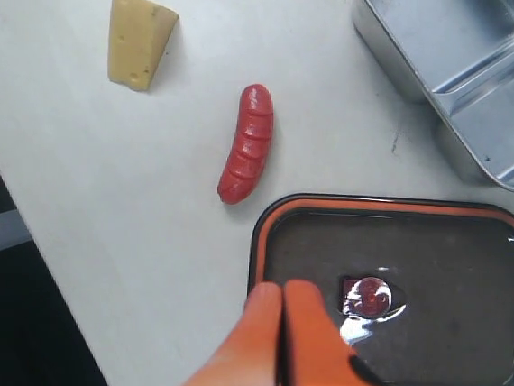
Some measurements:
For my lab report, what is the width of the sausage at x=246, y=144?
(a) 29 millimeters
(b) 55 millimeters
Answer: (a) 29 millimeters
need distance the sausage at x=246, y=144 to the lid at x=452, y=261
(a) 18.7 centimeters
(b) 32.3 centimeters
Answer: (a) 18.7 centimeters
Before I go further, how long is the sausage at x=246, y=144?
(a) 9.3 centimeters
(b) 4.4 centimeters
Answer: (a) 9.3 centimeters
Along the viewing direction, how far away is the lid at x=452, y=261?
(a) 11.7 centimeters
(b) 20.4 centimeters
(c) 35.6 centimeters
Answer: (c) 35.6 centimeters
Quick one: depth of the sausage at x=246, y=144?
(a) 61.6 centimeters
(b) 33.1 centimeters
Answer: (b) 33.1 centimeters
